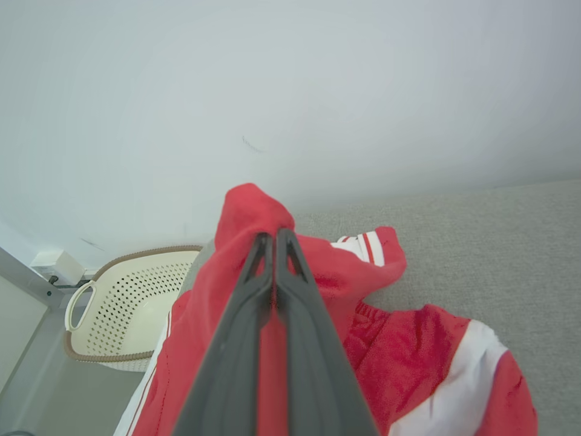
From this vantage point, how far off is the point at x=514, y=206?
Answer:
roughly 27.5 centimeters
How far off is the point at x=269, y=126 from whoever took this picture?
Answer:
roughly 37.5 centimeters
quick check: the point at x=301, y=142 or the point at x=578, y=297 closer to cam?
Answer:
the point at x=578, y=297
How far is the point at x=0, y=381 from me, looking through this camera?
Answer:
roughly 58.0 centimeters
